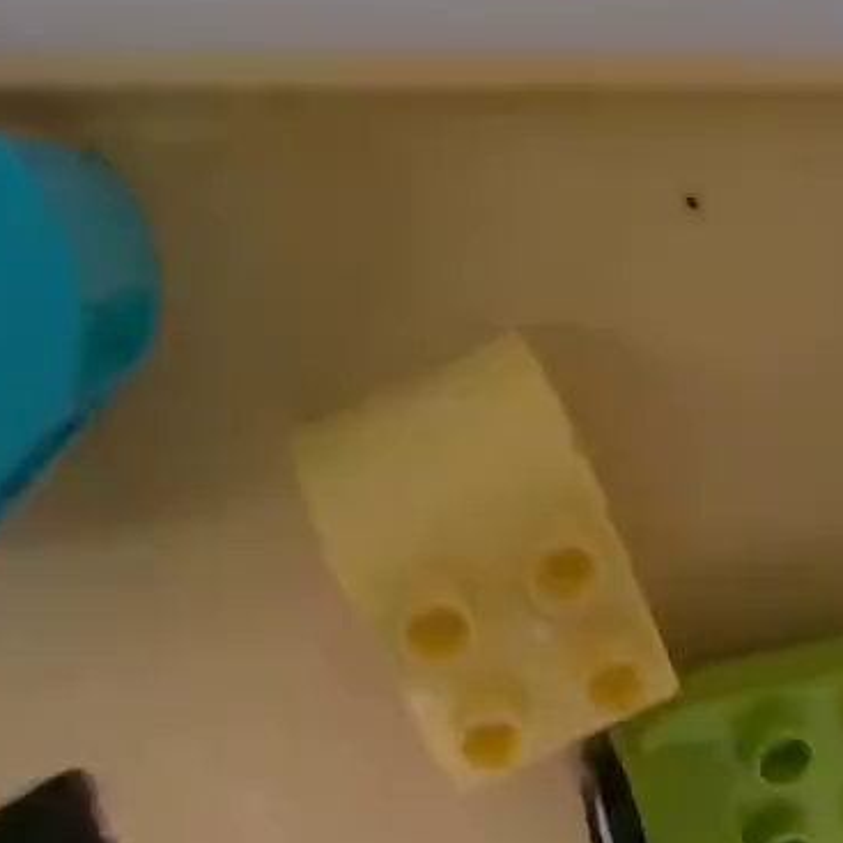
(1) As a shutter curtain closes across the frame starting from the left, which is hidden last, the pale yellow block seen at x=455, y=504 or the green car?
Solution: the green car
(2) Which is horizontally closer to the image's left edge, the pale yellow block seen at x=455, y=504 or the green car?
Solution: the pale yellow block
